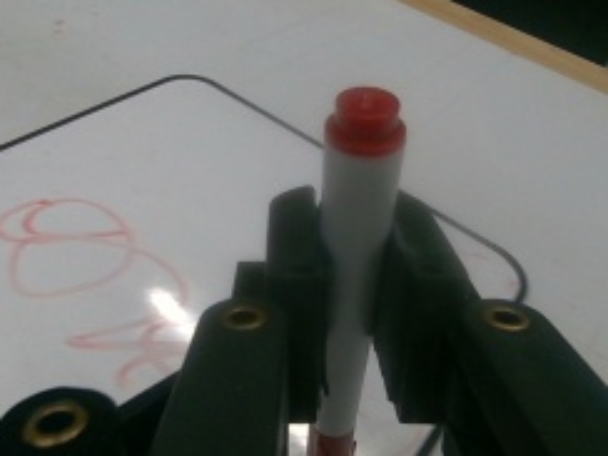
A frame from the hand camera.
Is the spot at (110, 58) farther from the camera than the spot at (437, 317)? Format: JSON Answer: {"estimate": true}
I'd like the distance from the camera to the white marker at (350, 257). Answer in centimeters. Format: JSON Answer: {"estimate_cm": 8.6}
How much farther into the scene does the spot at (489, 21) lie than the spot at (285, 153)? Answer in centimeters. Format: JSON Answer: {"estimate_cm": 21.8}
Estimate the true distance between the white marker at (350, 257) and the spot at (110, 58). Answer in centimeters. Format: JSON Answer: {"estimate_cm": 26.0}
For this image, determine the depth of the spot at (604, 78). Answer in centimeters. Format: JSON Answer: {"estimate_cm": 43.3}
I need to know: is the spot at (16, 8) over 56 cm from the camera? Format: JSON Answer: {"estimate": false}
